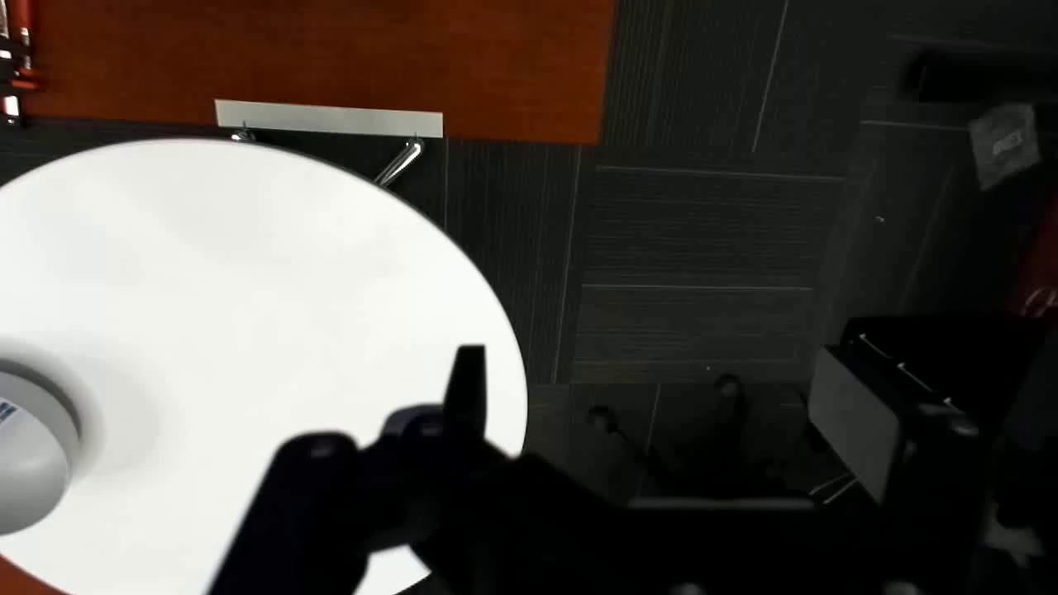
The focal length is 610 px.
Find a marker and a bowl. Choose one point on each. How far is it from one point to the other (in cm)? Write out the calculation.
Marker: pixel (6, 411), depth ~ 59.6 cm
Bowl: pixel (36, 475), depth ~ 60.9 cm
Difference across the image ~ 7.0 cm
Depth difference = 60.9 - 59.6 = 1.3 cm
Total distance = sqrt(difference across the image**2 + depth difference**2) = sqrt(7.0**2 + 1.3**2) = 7.1 cm
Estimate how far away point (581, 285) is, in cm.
178.4
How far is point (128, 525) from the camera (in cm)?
68.8
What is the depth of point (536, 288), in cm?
176.6
